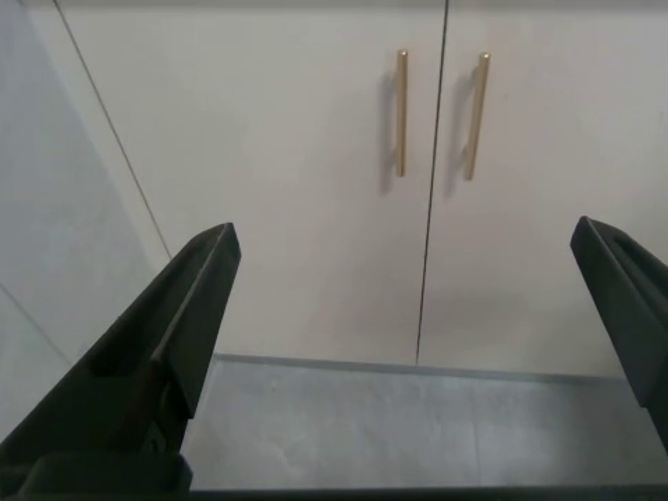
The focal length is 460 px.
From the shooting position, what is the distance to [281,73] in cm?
48.2

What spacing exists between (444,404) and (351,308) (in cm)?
31.9

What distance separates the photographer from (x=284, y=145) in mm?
544

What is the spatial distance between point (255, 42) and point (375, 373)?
0.690 m

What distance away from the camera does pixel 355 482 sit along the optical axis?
31.12 inches

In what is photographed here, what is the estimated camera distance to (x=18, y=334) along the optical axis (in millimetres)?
496

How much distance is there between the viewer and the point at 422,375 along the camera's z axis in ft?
3.038

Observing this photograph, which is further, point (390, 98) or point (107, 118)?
point (107, 118)

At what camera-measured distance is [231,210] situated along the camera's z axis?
629 mm

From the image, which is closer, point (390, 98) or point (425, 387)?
point (390, 98)

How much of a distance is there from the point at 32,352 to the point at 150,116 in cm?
29.6

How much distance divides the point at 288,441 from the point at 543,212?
24.65 inches

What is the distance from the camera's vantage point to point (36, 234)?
1.686 feet

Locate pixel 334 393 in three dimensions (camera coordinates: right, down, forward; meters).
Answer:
(0.000, 0.294, 0.918)

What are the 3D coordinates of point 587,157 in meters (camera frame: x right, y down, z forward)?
(0.288, -0.106, 0.487)

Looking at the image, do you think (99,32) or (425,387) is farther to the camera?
(425,387)

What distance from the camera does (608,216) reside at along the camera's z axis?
53.5 centimetres

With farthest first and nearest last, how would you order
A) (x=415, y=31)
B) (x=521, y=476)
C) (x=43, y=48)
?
(x=521, y=476), (x=43, y=48), (x=415, y=31)

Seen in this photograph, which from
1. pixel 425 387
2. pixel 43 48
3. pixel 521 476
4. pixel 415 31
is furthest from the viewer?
pixel 425 387

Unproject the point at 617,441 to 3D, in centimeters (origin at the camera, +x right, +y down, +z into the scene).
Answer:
(53.1, 36.1, 78.6)

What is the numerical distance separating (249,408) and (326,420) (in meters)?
0.158

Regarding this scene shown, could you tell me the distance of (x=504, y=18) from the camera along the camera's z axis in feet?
1.333

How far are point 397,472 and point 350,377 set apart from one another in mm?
211
